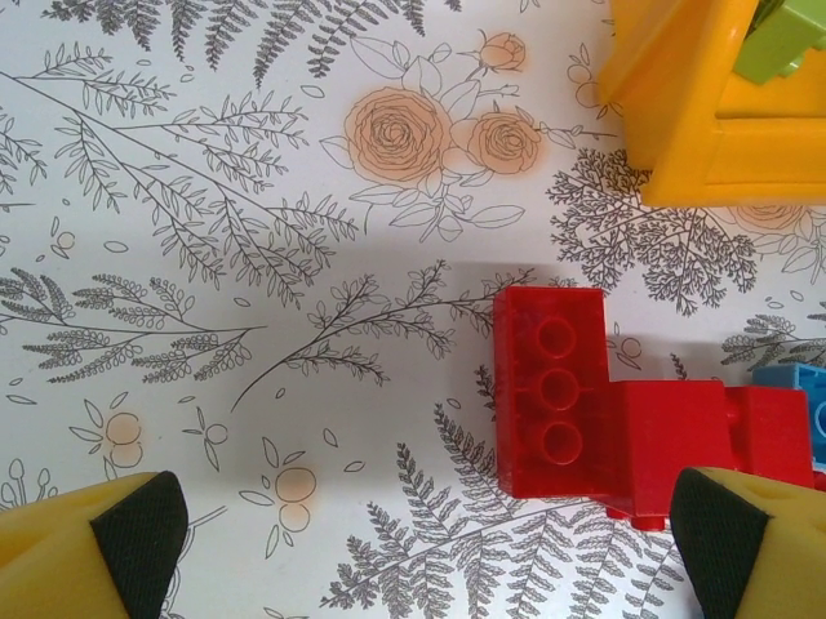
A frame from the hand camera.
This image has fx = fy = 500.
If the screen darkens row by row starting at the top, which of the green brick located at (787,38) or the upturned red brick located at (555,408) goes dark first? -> the green brick
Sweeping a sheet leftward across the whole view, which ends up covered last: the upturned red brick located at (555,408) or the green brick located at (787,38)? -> the upturned red brick
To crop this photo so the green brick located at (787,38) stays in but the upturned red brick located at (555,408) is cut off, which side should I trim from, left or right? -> left
